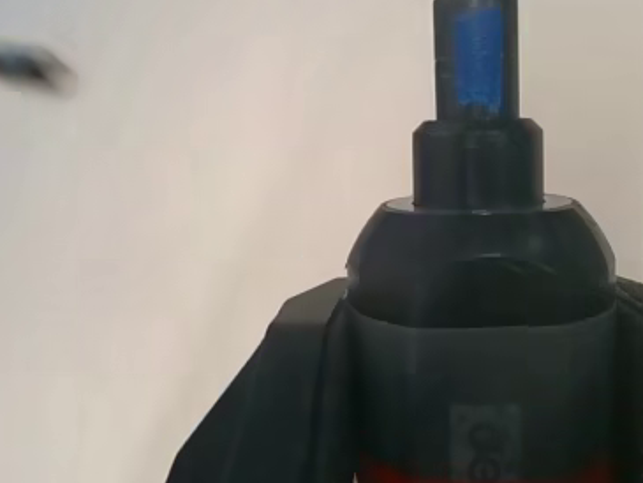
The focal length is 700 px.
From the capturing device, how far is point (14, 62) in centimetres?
33.5

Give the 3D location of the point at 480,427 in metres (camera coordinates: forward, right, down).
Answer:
(0.074, 0.017, 0.020)

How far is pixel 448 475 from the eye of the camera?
0.076 m

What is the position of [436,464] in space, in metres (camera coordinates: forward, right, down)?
(0.077, 0.013, 0.025)

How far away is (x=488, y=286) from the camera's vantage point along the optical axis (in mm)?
75

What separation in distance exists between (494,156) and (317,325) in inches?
1.12

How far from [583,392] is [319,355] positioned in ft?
0.097

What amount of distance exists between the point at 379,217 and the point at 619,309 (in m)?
0.031

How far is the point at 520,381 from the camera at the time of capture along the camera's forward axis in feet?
0.241

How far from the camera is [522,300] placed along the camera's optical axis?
74mm

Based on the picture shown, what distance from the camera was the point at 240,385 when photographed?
0.074m

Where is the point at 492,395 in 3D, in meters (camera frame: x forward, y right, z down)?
(0.074, 0.018, 0.017)

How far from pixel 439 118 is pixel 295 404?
0.039 metres

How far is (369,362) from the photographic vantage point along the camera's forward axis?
8.3cm

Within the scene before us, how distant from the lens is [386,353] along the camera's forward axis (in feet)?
0.263

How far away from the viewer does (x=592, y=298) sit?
75mm
